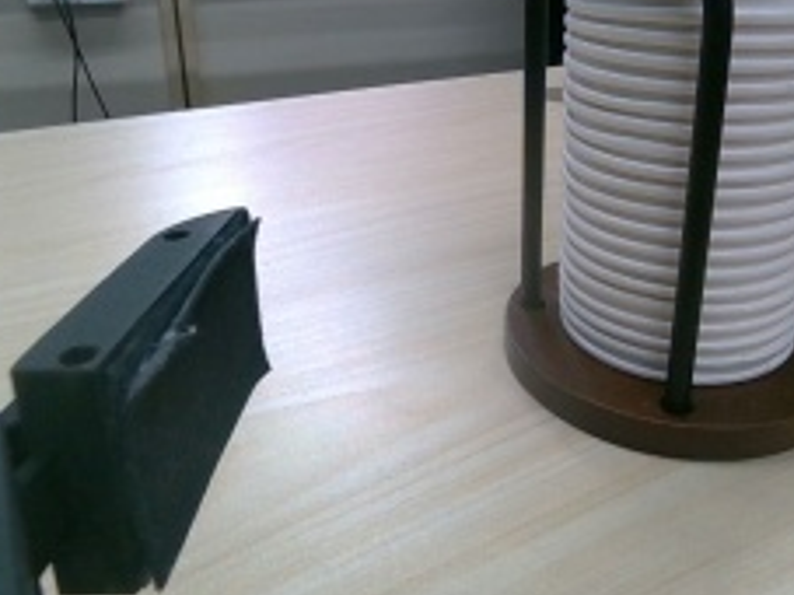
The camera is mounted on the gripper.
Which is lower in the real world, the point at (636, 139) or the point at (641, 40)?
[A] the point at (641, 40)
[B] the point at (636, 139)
[B]
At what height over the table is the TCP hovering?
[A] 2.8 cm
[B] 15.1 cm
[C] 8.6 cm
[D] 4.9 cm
[C]
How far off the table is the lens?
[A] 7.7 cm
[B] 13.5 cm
[B]
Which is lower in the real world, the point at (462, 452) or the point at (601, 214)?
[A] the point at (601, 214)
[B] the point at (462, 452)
[B]
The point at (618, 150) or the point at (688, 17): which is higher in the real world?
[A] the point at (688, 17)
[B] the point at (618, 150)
[A]
